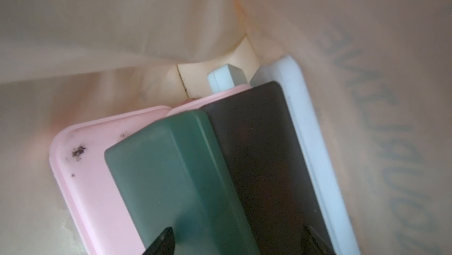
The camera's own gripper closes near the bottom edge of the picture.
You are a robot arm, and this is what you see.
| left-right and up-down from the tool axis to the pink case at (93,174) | 0.098 metres to the left, 0.012 metres up |
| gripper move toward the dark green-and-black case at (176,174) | 0.030 metres to the left, 0.033 metres up, 0.009 metres forward |
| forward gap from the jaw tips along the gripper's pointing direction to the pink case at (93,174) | 0.035 metres |
